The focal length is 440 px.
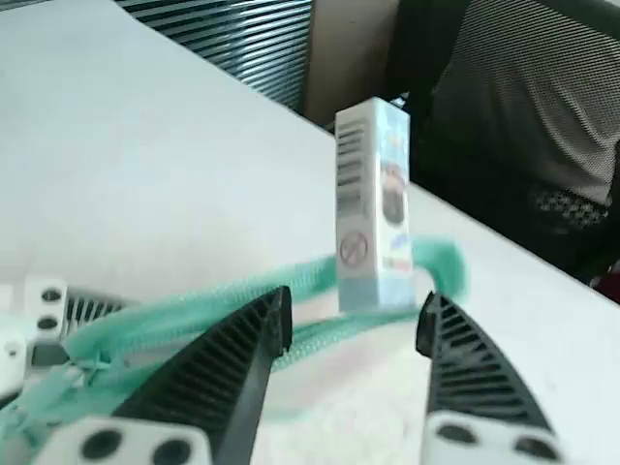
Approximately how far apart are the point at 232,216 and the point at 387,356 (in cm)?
18.7

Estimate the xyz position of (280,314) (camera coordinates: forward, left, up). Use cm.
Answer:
(12.6, 1.1, -2.3)

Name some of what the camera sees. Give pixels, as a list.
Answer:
- pouch [183,316]
- eraser [372,198]

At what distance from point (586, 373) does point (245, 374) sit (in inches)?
15.52

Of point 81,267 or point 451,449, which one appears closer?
point 451,449

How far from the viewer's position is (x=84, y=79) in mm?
487

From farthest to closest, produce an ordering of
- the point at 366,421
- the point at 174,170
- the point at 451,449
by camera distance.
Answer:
the point at 174,170
the point at 366,421
the point at 451,449

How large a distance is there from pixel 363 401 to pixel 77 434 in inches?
10.83

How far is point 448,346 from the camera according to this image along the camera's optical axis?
0.105 meters

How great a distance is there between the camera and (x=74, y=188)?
38.6cm

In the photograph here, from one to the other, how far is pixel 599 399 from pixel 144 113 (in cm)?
51.4

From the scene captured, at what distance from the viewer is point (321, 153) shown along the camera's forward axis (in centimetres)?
49.7

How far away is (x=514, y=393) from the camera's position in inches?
3.46

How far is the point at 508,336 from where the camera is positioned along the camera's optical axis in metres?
0.391

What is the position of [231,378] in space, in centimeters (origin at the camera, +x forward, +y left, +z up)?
(9.5, 1.9, -3.2)

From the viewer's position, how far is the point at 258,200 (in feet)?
1.404

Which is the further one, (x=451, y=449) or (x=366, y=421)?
(x=366, y=421)

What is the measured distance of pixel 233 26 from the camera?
1.060 meters
